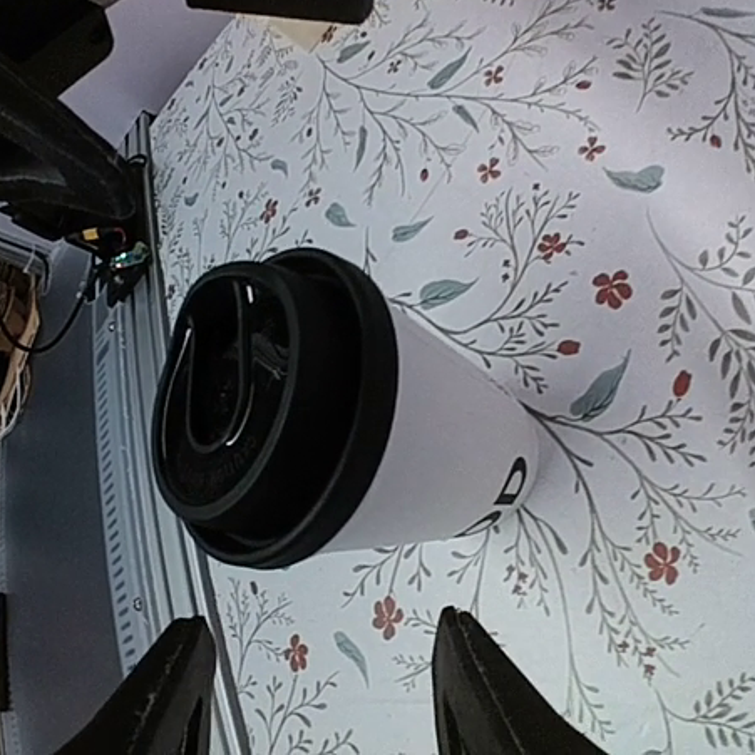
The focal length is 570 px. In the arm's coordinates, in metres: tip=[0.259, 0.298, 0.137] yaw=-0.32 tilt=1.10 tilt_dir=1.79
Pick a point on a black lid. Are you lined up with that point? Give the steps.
Black lid: at (273, 410)
Where the gripper would land, going straight down: (576, 598)
Error right in the picture ~ -0.020 m
Error up in the picture ~ 0.050 m
Picture right, in the arm's axes = (cos(yaw), sin(yaw)) = (cos(-0.32), sin(-0.32)) = (0.949, -0.315)
Picture up, in the arm's axes = (-sin(yaw), cos(yaw)) = (0.315, 0.949)
Move = error right * picture right + error up * picture up = -0.020 * (0.949, -0.315) + 0.050 * (0.315, 0.949) = (-0.003, 0.054) m
Goal = tip + move = (0.259, 0.298) + (-0.003, 0.054) = (0.256, 0.352) m
Distance to move = sqrt((-0.003)**2 + 0.054**2) = 0.054 m
Lined up (within 0.02 m)? 0.054 >= 0.02, so no
